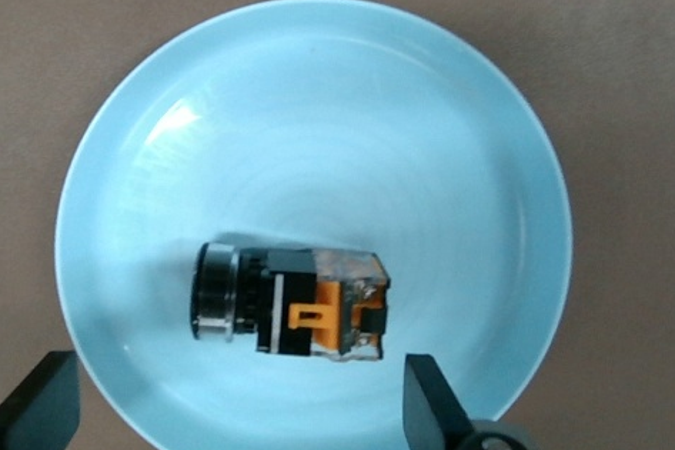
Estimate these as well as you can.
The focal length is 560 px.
Prompt: tell me up or down in the wrist image to point at the pale blue plate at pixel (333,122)
a) up
b) down
Response: a

Prompt: To get my fingers lined up with the pale blue plate, which way and how far do I move sideways?
a) 31 millimetres to the right
b) 31 millimetres to the left
Response: a

Prompt: Ignoring left-right and up-down, how far ahead of the fingers along the gripper's axis is the pale blue plate?
a) 73 millimetres
b) 46 millimetres
c) 29 millimetres
d) 115 millimetres
Response: b

